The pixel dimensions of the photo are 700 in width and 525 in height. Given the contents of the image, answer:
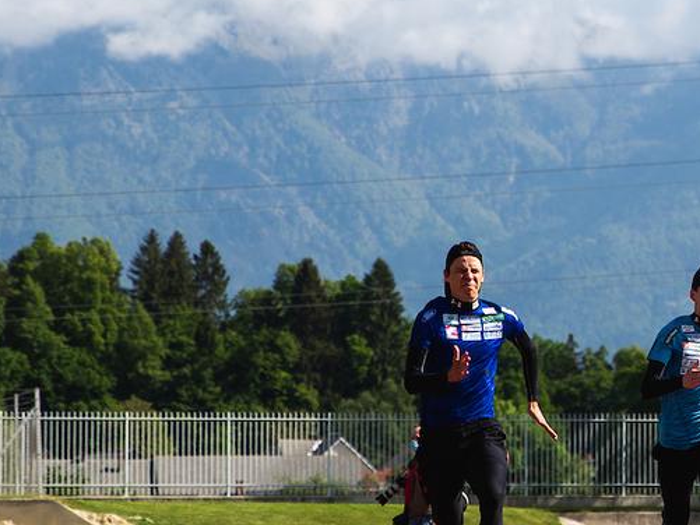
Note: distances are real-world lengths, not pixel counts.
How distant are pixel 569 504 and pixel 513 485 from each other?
1.92 m

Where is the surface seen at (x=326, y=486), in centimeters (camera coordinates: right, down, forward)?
(-57, 536, 4990)

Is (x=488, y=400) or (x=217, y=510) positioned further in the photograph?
(x=217, y=510)

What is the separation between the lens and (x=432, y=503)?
12.1 meters

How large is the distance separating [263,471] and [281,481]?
49cm

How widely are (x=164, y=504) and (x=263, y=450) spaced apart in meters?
6.54

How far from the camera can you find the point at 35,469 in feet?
151

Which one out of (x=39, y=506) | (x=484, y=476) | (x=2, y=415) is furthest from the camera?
(x=2, y=415)

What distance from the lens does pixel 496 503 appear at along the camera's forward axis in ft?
38.4

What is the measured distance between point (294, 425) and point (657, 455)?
37135 mm

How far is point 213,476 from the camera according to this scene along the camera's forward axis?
160 ft

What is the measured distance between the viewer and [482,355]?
38.2 feet

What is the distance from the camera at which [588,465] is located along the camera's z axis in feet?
171

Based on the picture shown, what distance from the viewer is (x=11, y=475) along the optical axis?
4584 cm

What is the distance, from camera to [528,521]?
42721 mm

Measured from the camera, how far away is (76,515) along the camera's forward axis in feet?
125

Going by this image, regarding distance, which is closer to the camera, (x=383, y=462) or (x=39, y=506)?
(x=39, y=506)

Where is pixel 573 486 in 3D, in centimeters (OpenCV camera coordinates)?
(544, 545, 5087)

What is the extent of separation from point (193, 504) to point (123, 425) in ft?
15.5

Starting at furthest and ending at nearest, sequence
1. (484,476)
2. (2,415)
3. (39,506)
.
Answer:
(2,415) > (39,506) > (484,476)

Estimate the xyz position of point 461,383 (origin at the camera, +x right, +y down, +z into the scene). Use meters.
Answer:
(0.63, 0.68, 11.77)

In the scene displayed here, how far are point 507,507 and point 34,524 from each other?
13492 millimetres
